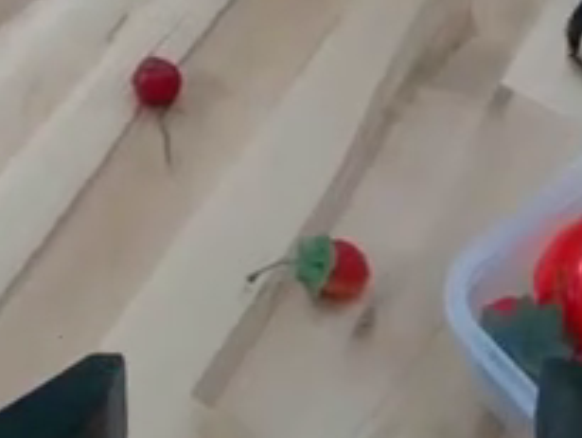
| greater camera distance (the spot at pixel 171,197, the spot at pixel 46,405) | spot at pixel 171,197 |
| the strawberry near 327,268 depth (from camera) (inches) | 16 |
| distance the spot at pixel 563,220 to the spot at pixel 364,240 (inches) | 4 |
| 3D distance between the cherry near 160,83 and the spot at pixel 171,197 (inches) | 2 |
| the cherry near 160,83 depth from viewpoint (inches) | 17 |
